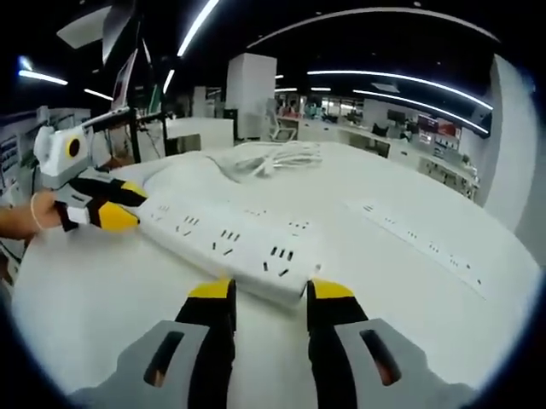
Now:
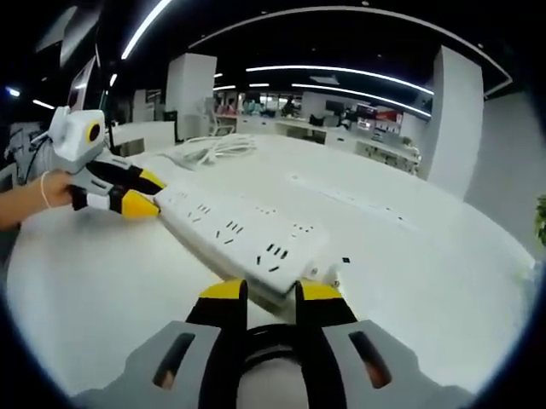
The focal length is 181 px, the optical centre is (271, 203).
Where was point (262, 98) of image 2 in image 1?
[324, 102]
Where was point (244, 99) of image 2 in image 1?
[306, 102]
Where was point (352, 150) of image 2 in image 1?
[415, 166]
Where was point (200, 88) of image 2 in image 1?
[261, 88]
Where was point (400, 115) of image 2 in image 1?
[459, 130]
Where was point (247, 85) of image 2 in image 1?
[309, 88]
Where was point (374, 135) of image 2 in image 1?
[434, 150]
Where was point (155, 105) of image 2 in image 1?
[216, 102]
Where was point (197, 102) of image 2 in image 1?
[258, 102]
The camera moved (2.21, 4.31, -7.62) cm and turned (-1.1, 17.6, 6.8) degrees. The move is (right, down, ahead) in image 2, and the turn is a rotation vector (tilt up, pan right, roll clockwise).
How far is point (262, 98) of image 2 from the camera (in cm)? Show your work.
Same point in image 1: (324, 102)
Lens distortion: too large to triangulate
Estimated depth ≈ 440.3 cm
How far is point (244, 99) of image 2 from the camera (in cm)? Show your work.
Same point in image 1: (306, 102)
Lens distortion: too large to triangulate
Estimated depth ≈ 439.1 cm
